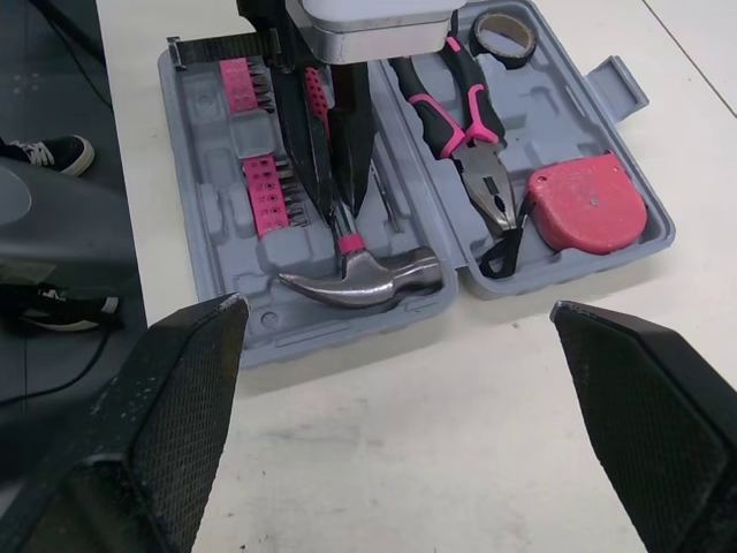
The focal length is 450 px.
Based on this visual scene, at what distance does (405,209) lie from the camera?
0.765 feet

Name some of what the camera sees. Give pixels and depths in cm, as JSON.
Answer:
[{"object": "tape measure", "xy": [586, 202], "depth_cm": 23.8}, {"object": "pliers", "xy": [480, 173], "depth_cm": 24.7}, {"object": "tape roll", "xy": [507, 35], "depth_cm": 29.6}]

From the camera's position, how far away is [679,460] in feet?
0.209

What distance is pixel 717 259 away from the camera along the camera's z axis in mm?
251

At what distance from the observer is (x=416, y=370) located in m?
0.216

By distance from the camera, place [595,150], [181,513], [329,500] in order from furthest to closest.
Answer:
[595,150] → [329,500] → [181,513]

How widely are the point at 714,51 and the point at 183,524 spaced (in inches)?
16.73

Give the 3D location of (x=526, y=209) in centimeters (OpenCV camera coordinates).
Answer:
(8.4, -3.8, 24.4)

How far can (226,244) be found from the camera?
22.4 centimetres

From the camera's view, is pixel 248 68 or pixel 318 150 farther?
pixel 248 68

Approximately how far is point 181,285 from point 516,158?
19.3 cm

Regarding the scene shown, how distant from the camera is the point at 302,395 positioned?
208 mm

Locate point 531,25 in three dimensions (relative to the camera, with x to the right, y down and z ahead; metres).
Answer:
(0.105, -0.166, 0.293)

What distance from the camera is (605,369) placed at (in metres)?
0.082

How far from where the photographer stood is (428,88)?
273mm

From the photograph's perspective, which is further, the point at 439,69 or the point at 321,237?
the point at 439,69

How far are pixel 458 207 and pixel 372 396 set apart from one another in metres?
0.106
